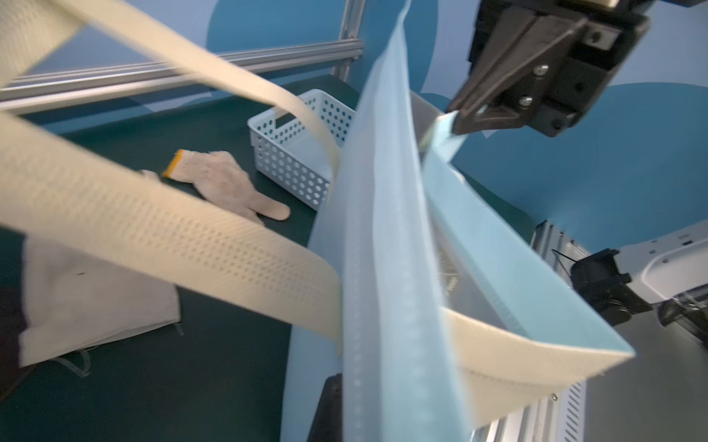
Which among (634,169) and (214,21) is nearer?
(214,21)

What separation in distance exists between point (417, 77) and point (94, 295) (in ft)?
2.52

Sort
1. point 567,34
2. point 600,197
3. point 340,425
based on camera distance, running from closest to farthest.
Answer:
point 340,425 < point 567,34 < point 600,197

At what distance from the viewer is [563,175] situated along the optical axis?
579 mm

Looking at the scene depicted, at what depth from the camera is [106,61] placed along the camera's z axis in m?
0.38

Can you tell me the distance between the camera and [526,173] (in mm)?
620

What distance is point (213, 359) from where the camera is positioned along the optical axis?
27.6 centimetres

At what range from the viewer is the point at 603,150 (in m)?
0.52

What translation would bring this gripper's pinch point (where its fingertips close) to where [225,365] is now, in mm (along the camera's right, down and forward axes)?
(-138, 80, 181)

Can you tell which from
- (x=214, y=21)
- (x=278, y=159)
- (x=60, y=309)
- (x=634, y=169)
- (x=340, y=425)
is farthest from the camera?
(x=634, y=169)

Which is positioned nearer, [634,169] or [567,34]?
[567,34]

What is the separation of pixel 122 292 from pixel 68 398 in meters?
0.10

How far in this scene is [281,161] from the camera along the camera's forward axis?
398mm

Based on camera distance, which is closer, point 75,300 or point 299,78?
point 75,300

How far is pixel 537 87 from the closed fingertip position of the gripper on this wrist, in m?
0.21

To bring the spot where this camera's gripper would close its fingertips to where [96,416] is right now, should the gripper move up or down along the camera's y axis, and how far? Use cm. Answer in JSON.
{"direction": "down", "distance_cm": 10.0}

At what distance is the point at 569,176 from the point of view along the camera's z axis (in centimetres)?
57.3

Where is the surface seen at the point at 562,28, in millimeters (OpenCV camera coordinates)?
(130, -122, 153)

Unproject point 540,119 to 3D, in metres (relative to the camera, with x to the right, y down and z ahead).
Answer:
(0.145, -0.086, 0.189)

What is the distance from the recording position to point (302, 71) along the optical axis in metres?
0.67

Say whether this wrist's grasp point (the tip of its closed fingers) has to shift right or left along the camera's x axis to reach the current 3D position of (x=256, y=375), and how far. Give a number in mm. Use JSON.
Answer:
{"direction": "left", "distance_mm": 105}

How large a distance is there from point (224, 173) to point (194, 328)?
227mm

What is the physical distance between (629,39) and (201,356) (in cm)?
42.4

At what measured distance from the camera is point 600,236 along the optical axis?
1.941 ft

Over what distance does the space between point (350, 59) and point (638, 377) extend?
3.119ft

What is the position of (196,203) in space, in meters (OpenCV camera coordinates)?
(-0.050, -0.011, 0.081)

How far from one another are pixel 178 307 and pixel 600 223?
84.6 centimetres
